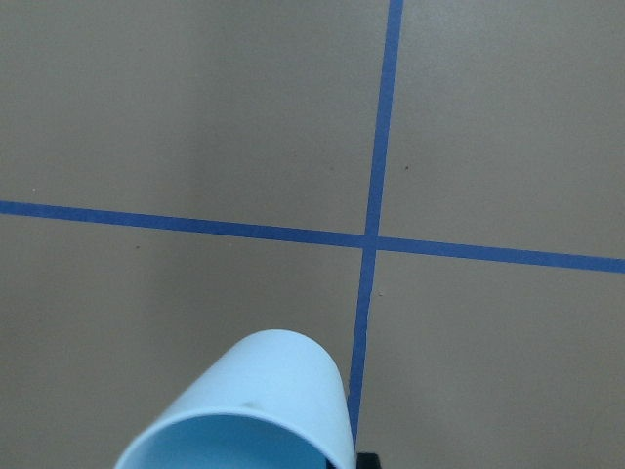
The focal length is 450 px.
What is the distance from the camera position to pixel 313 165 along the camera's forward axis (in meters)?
0.335

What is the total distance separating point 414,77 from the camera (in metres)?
0.329

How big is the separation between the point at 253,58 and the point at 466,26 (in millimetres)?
157

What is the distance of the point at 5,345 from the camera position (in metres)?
0.355

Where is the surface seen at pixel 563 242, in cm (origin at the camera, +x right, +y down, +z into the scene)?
(18.2, 0.7, 32.6)

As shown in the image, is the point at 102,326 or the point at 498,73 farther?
the point at 102,326

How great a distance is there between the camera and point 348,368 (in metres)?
0.338

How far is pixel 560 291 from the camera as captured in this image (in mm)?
327

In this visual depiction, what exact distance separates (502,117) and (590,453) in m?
0.254

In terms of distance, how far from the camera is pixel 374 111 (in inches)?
13.05

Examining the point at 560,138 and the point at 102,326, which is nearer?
the point at 560,138

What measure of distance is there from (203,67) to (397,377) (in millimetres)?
274

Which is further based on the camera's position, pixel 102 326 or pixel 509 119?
pixel 102 326

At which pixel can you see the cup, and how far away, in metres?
[254,401], 0.125 metres

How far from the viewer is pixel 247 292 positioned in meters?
0.342

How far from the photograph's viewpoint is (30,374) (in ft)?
1.164

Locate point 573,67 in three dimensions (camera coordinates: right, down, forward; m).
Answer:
(0.187, -0.118, 0.321)

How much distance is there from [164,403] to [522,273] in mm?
287
